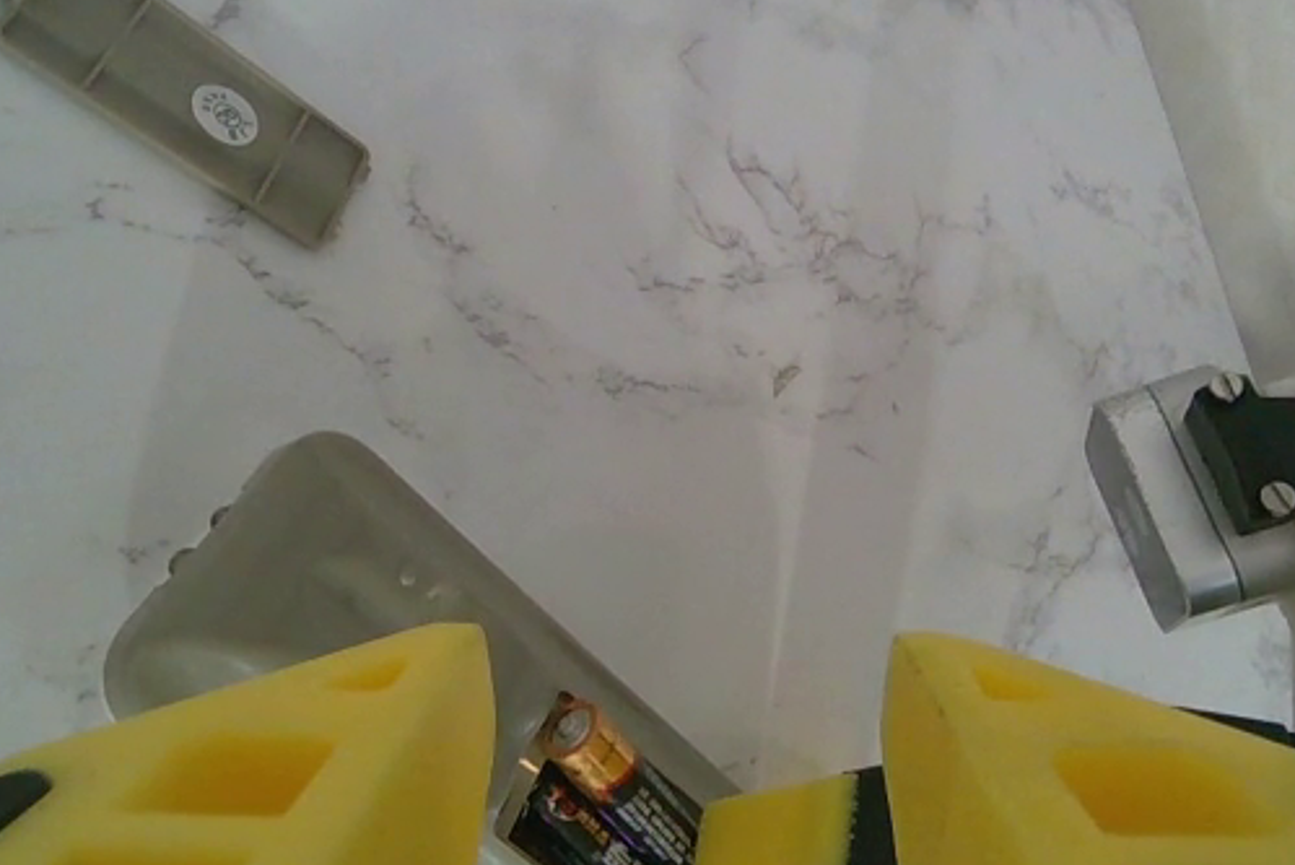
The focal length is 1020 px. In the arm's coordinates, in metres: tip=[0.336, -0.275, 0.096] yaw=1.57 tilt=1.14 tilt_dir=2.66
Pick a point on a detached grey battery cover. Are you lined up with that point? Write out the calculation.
Detached grey battery cover: at (182, 87)
Spot straight below the gripper: (289, 723)
Error right in the image ≈ -0.037 m
Error up in the image ≈ 0.094 m
Image right, in the arm's axes = (cos(yaw), sin(yaw)) = (cos(1.57), sin(1.57)) = (0.001, 1.000)
Image up, in the arm's axes = (-sin(yaw), cos(yaw)) = (-1.000, 0.001)
Move = error right * image right + error up * image up = -0.037 * (0.001, 1.000) + 0.094 * (-1.000, 0.001) = (-0.094, -0.037) m
New position = tip + move = (0.336, -0.275) + (-0.094, -0.037) = (0.242, -0.312) m
Distance to move = sqrt((-0.094)^2 + (-0.037)^2) = 0.101 m
Lined up (within 0.02 m)? 0.101 >= 0.02, so no
